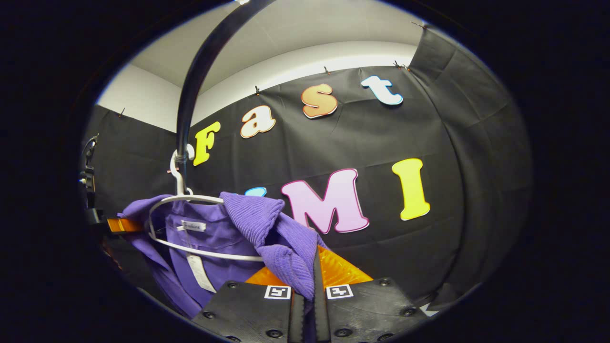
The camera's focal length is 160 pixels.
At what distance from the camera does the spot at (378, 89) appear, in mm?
approximately 668 millimetres
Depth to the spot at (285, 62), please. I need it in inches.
approximately 52.1 inches
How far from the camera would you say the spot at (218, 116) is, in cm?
approximately 93.5 centimetres
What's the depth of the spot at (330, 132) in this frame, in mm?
approximately 686 millimetres
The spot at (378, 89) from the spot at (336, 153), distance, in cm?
approximately 52.9 centimetres
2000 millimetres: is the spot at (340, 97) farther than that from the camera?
nope
